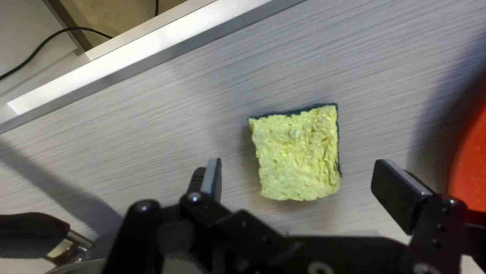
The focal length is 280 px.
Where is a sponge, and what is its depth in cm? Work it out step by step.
Position in the image: (294, 136)
Edges: (259, 162), (337, 148)
Size in the image = √((337 − 259)² + (162 − 148)²) = 79 px
Actual size ≈ 4.8 cm
Depth = focal length × actual size / size in the image = 280 × 4.8 / 79 = 17.0 cm
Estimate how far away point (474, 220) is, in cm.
11.2
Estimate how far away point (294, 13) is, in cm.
14.4
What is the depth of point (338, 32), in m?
0.148
